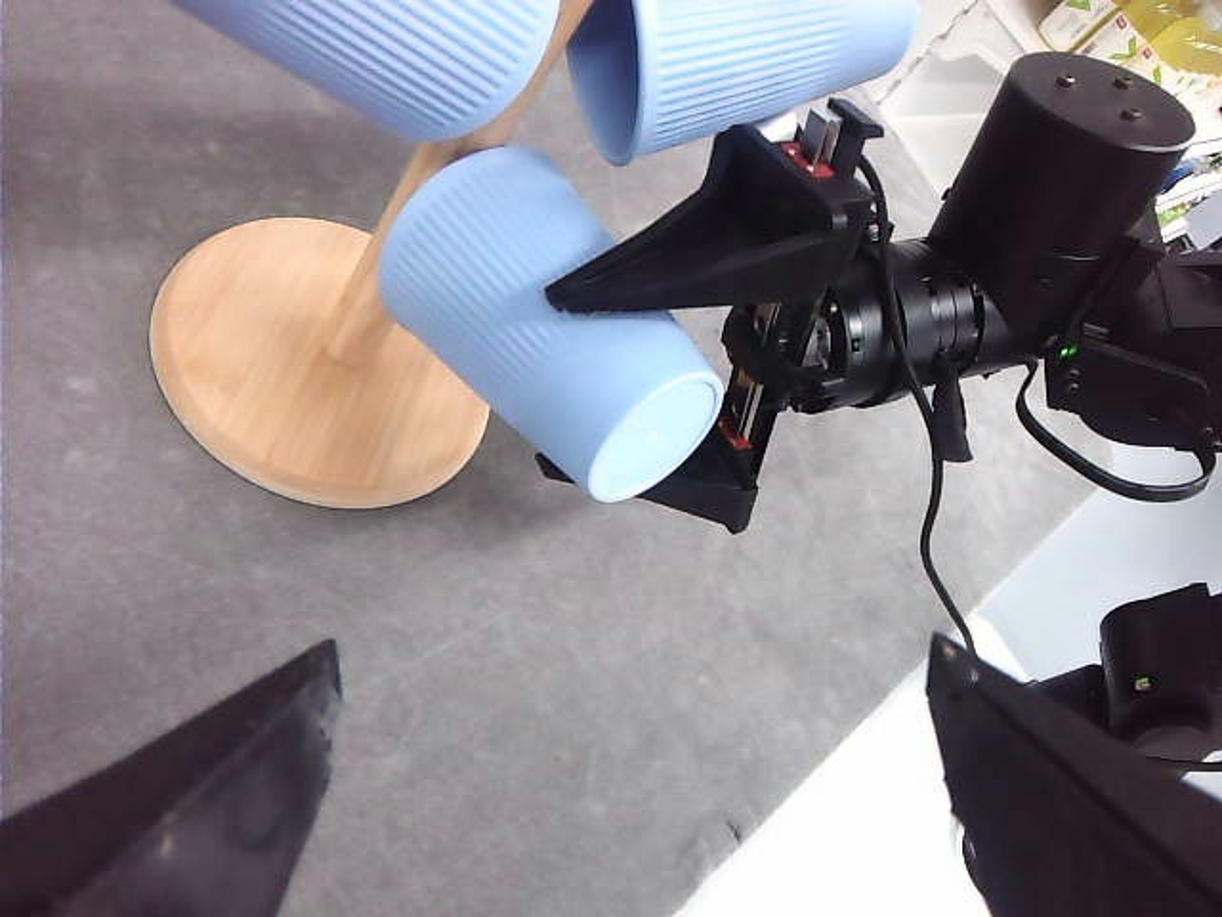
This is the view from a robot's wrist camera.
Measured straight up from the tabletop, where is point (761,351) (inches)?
6.5
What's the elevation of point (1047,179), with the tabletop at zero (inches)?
10.3
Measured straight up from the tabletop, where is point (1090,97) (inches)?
11.1
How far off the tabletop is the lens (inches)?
13.6
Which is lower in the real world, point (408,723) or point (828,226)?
point (408,723)
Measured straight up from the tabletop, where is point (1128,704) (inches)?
3.4
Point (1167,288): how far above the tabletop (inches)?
10.1
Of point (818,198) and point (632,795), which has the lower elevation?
point (632,795)
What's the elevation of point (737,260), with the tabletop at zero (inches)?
8.2
